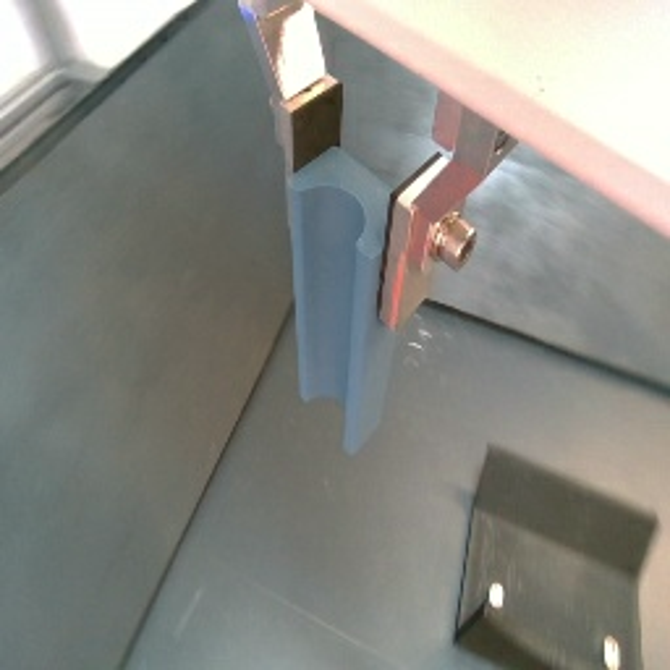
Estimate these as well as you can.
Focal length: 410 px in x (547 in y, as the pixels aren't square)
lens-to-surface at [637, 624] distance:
0.284 meters
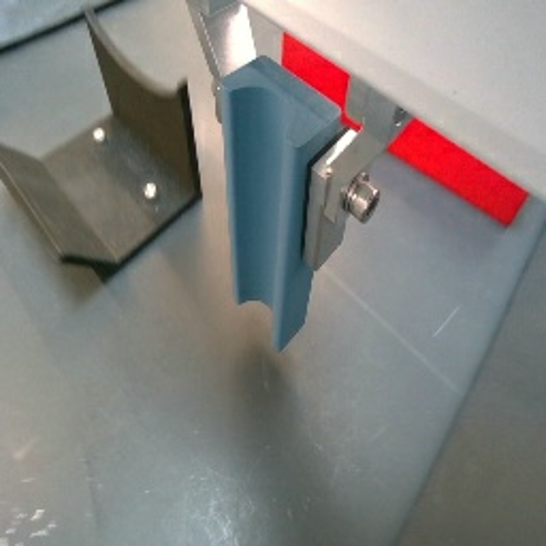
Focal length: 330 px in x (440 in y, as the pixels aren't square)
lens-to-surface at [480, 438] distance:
0.165 meters
